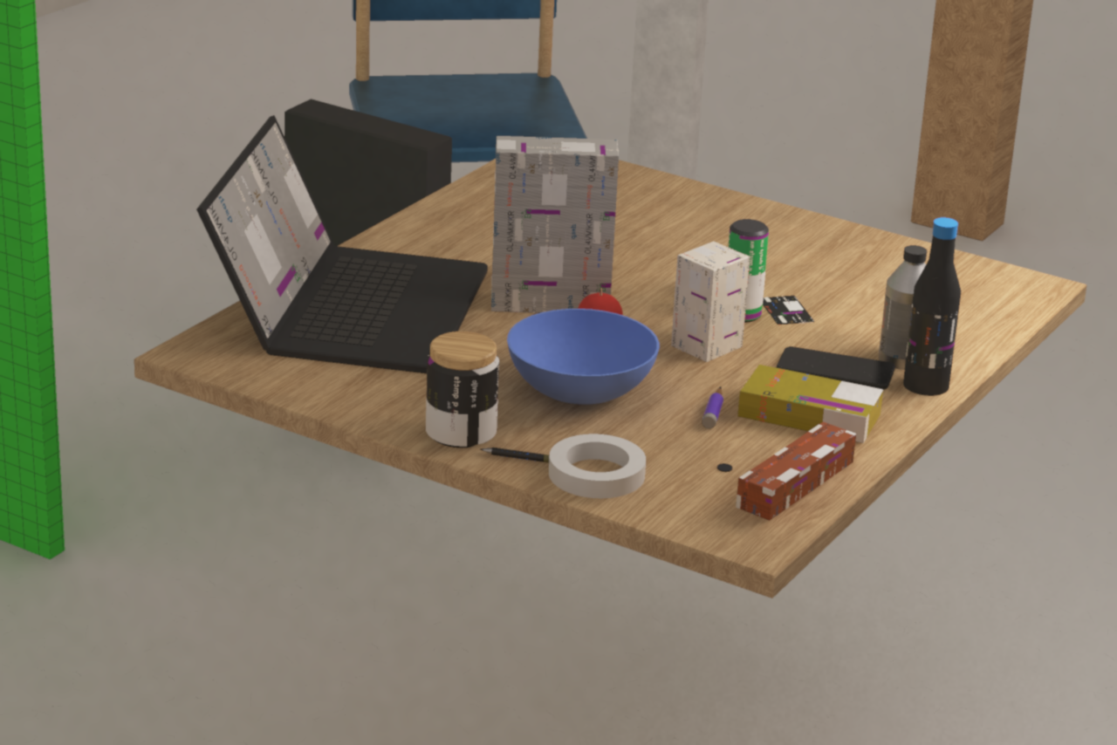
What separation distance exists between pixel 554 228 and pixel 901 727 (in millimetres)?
1123

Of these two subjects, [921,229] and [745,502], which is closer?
[745,502]

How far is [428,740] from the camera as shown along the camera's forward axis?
3.908m

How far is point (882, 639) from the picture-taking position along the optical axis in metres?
4.220

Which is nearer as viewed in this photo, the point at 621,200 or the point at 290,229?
the point at 290,229

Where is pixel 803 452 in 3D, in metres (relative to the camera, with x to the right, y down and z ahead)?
(0.293, 0.096, 3.017)

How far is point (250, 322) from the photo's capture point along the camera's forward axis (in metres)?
3.363

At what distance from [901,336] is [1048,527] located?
1396 mm

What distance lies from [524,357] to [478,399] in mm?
206

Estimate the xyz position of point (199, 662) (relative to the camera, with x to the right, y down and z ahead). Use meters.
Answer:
(-0.580, 0.469, 4.073)

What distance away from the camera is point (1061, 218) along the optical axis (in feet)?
19.265

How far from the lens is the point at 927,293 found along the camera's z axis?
3196 millimetres

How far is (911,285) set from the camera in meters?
3.270

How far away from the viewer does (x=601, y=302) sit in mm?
3339

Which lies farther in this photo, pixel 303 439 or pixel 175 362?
pixel 303 439

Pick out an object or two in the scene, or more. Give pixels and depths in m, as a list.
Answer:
- bottle (934,317): 3.204 m
- marker (713,409): 3.156 m

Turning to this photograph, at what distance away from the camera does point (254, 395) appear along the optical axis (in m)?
3.176

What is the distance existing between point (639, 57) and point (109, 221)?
1236 mm
